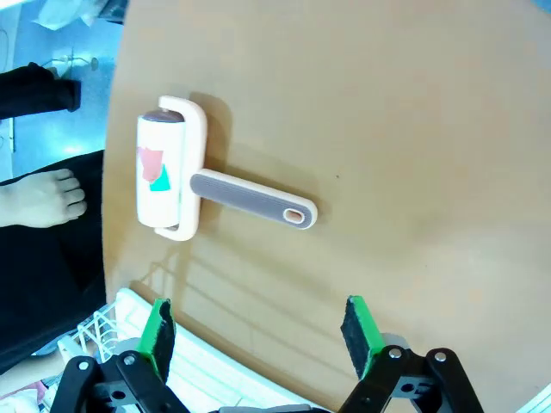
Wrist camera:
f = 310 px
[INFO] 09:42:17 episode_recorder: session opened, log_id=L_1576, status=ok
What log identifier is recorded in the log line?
L_1576
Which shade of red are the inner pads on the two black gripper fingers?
The inner pads on the gripper fingers are not red; they are green.
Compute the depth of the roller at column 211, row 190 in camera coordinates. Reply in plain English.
It's 10.0 inches away.
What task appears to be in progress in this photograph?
The gripper appears to be positioned to pick up the lint roller from the table.
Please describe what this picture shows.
A lint roller with a grey and white handle lies on a tan tabletop in front of an open two-fingered gripper, with a white rack or basket below and a person in dark clothing partly visible at the left.
